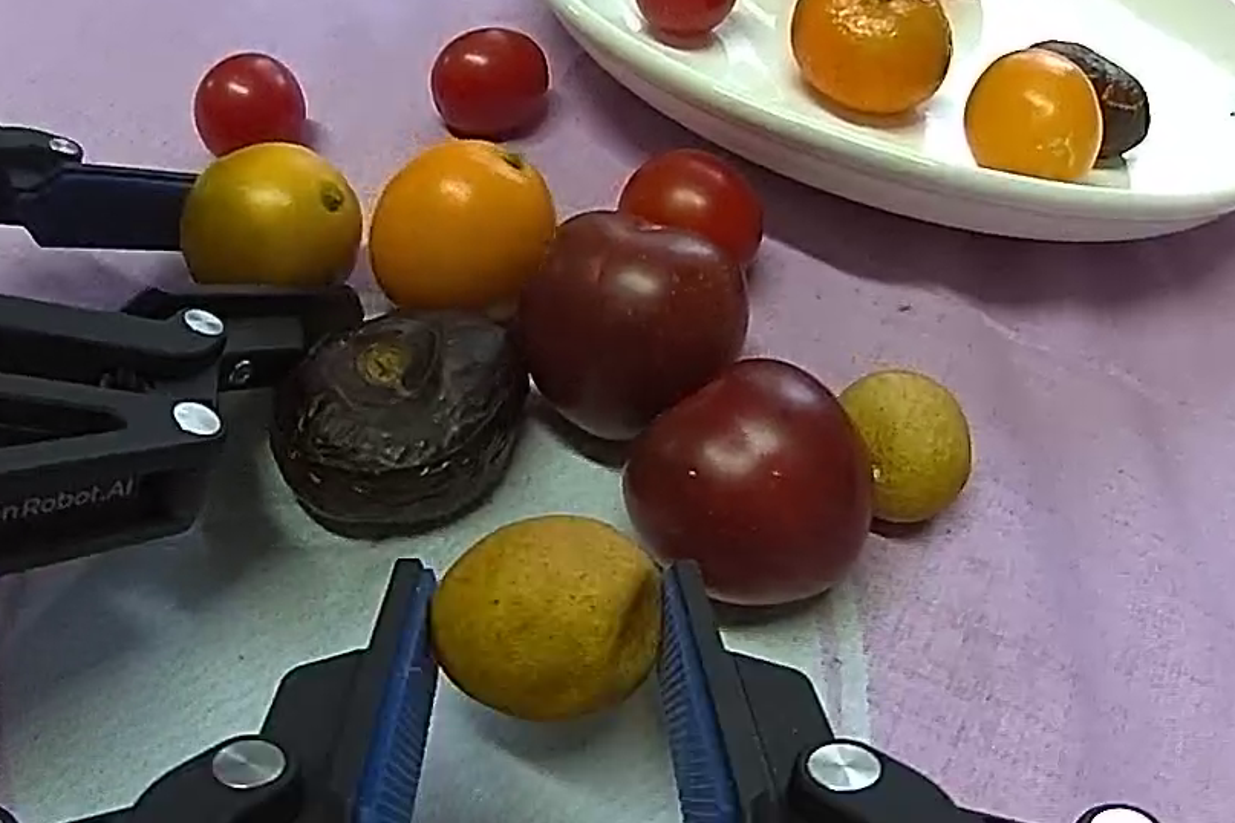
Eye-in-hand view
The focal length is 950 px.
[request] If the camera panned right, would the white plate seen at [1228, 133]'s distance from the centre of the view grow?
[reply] no
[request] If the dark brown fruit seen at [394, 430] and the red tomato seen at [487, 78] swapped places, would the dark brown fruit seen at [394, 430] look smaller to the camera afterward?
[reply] yes
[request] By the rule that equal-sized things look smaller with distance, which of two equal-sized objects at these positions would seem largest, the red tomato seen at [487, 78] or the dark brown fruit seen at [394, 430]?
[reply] the dark brown fruit
